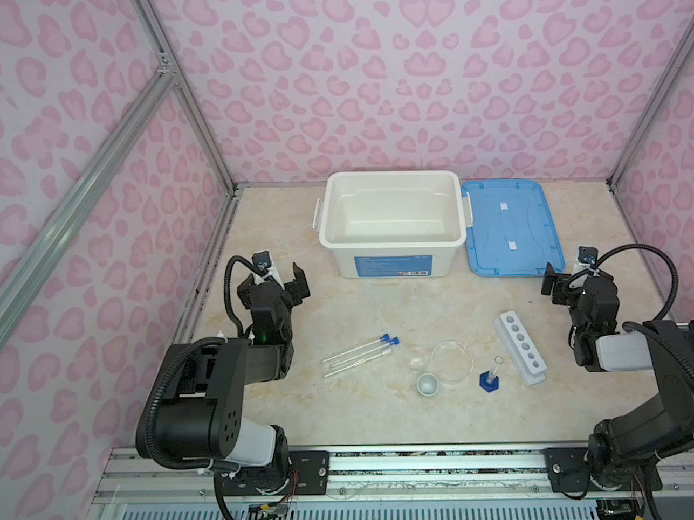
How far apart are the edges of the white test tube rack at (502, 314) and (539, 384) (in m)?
0.16
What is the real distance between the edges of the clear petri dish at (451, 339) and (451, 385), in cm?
9.3
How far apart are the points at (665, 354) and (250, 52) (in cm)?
98.9
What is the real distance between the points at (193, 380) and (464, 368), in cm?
55.6
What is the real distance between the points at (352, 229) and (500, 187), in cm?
46.1
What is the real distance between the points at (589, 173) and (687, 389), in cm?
91.4
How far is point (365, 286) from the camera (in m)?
1.01
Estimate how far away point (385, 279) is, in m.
1.01
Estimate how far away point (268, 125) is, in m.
1.10
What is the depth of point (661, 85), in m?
1.00
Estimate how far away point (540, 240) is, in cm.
108.6
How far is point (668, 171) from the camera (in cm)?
103.9
